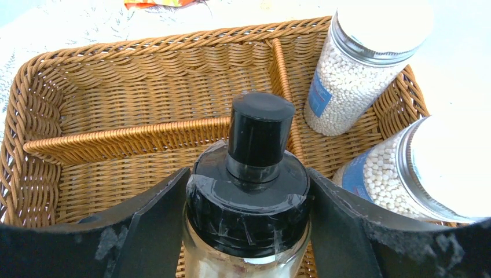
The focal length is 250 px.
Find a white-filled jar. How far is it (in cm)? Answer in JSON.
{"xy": [372, 43], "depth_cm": 14.9}
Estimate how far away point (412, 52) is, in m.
0.15
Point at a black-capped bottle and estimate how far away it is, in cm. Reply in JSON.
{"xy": [248, 207], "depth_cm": 9.6}
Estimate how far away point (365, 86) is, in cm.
18.4
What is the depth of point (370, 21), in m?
0.15
